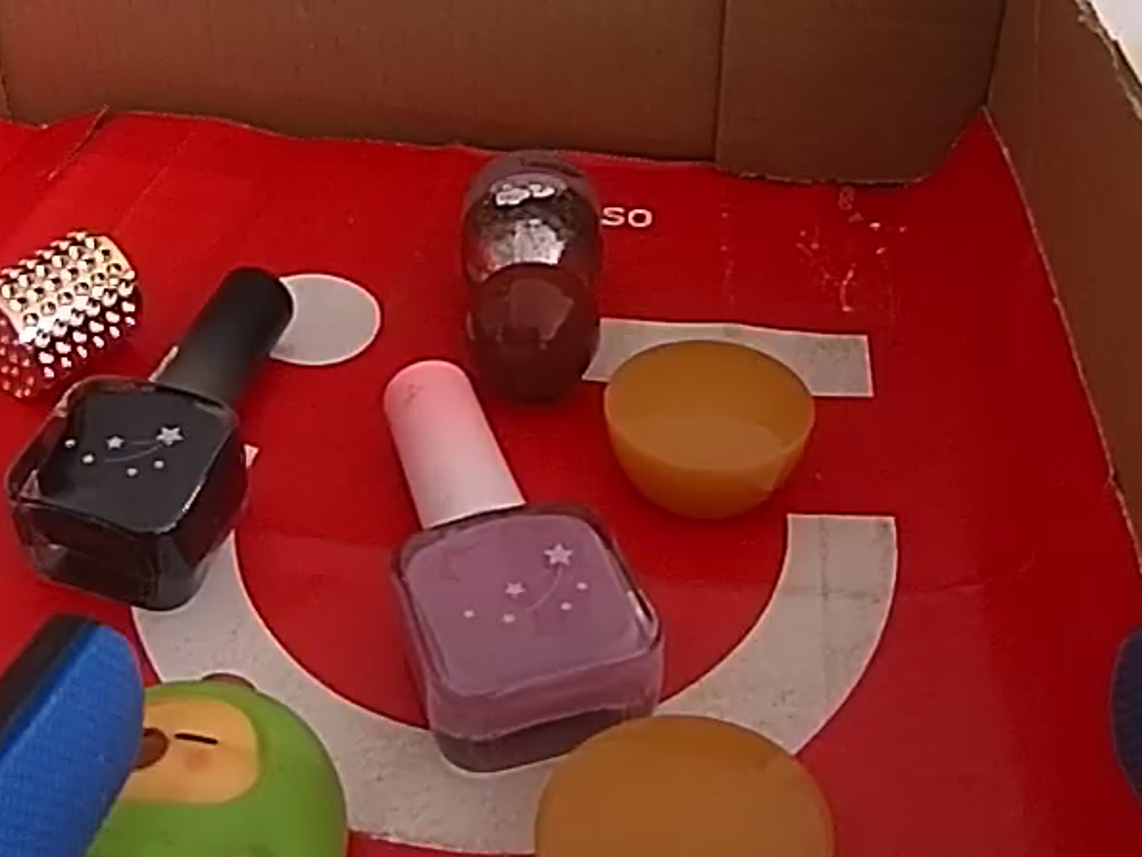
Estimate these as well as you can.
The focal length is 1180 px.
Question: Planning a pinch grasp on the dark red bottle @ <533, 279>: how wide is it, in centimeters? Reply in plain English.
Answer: The span of the dark red bottle @ <533, 279> from edge to edge is 2.8 centimeters.

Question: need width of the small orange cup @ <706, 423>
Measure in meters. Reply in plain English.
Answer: The small orange cup @ <706, 423> is roughly 0.037 meters across.

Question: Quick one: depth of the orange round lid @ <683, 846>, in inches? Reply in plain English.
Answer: The orange round lid @ <683, 846> sits 5.3 inches from the camera.

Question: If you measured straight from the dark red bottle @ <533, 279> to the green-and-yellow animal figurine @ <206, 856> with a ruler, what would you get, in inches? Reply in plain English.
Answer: The real-world distance between the dark red bottle @ <533, 279> and the green-and-yellow animal figurine @ <206, 856> is approximately 5.3 inches.

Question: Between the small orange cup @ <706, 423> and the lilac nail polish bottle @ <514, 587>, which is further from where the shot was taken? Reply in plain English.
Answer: In terms of distance to the camera, between the lilac nail polish bottle @ <514, 587> and the small orange cup @ <706, 423> the larger belongs to the small orange cup.

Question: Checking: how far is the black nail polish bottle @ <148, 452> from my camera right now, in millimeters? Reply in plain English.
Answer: The camera sees the black nail polish bottle @ <148, 452> at a depth of 181 millimeters.

